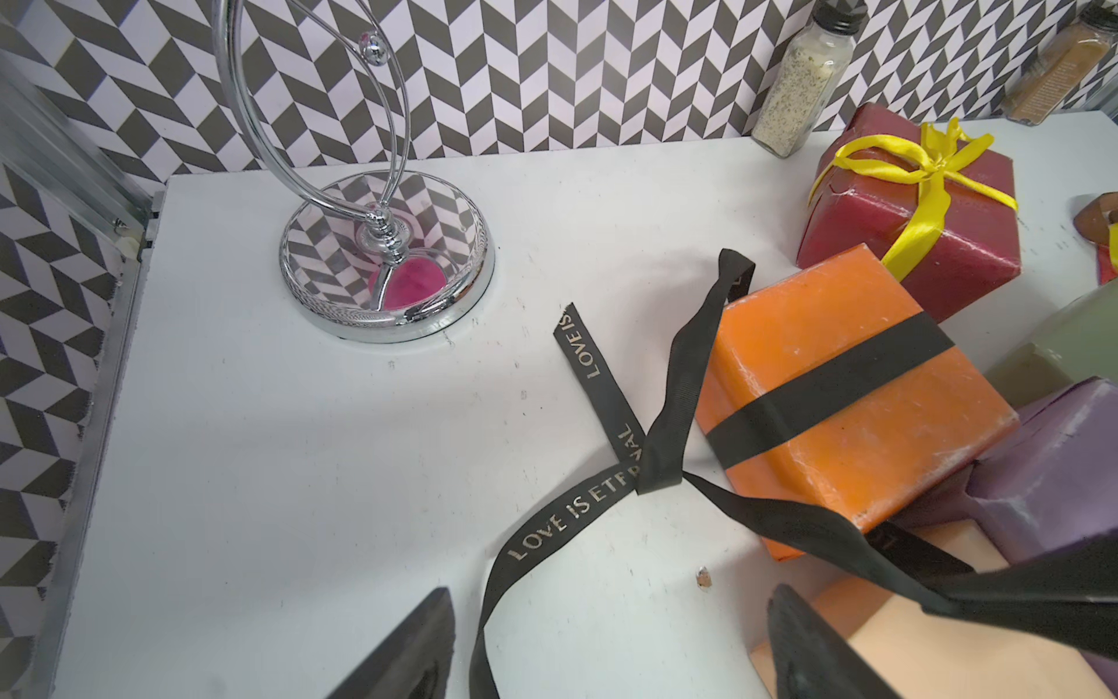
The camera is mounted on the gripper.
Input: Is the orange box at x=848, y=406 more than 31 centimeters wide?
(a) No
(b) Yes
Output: a
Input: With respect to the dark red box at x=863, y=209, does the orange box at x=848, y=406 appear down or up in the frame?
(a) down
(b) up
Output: a
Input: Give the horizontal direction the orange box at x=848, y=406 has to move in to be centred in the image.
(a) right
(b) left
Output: b
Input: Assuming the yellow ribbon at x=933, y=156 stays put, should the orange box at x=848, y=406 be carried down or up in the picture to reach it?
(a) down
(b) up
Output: b
